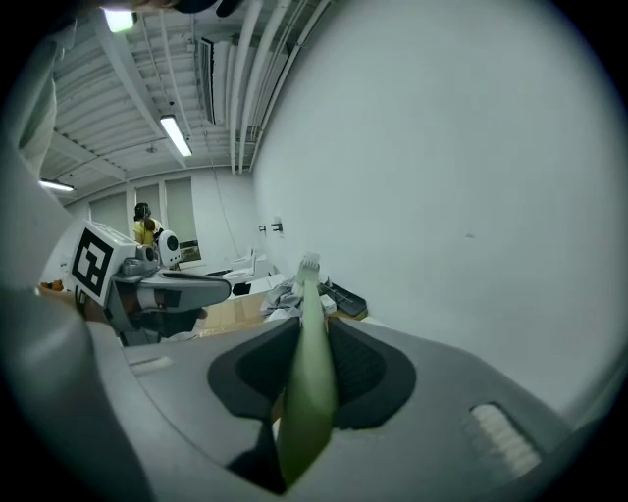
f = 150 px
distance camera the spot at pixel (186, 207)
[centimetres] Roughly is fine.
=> Approximately 261 centimetres.
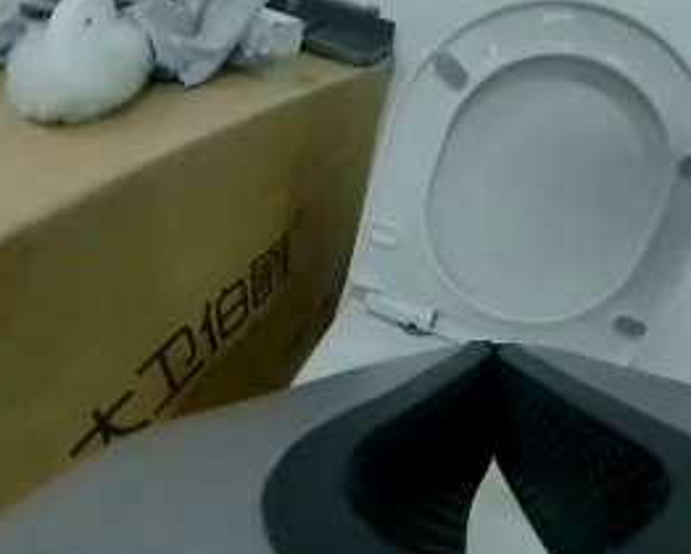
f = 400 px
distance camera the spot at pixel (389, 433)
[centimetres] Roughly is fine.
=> Approximately 8 centimetres.
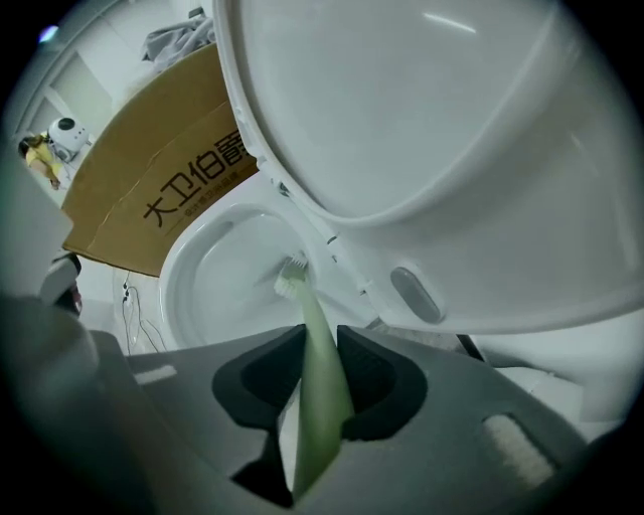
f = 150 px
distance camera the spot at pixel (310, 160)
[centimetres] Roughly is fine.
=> Approximately 12 centimetres.
